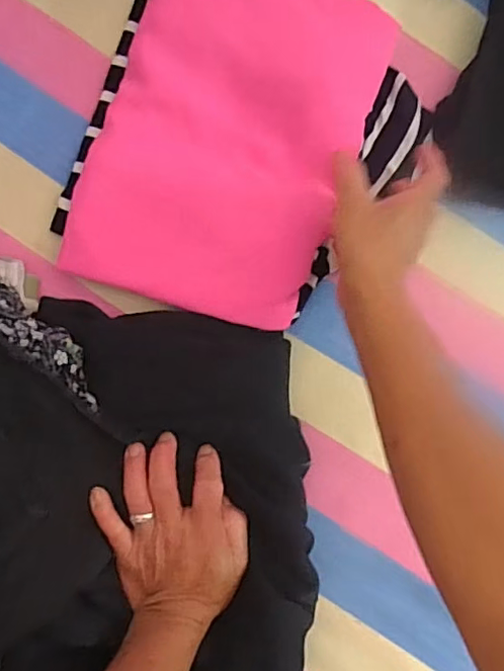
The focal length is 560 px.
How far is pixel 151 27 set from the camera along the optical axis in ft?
1.406

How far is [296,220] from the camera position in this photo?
17.17 inches

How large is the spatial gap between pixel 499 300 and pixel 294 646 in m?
0.333

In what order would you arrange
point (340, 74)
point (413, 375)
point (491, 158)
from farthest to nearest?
point (491, 158), point (340, 74), point (413, 375)

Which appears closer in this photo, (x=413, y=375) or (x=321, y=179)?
(x=413, y=375)

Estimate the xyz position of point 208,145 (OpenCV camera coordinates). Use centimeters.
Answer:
(-3.4, -14.9, 43.7)

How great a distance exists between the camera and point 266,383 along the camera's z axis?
0.456 meters

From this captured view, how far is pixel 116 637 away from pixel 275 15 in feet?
1.543

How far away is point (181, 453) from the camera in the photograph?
1.402 feet

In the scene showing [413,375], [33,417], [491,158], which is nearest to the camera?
[413,375]

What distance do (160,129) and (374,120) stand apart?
0.176m

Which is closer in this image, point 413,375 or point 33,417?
point 413,375

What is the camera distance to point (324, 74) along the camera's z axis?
0.429 meters

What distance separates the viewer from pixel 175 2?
16.69 inches

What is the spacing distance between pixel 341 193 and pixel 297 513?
243 mm

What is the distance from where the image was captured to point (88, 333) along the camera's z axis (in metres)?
0.417

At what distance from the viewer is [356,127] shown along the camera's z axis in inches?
17.16

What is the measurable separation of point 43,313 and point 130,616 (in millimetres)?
228

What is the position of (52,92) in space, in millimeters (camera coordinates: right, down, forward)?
(-159, -194, 443)

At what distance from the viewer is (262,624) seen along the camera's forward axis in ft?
1.357

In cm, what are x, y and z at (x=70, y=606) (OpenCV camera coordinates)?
(-12.2, 18.2, 38.7)

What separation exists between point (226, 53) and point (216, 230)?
0.448ft
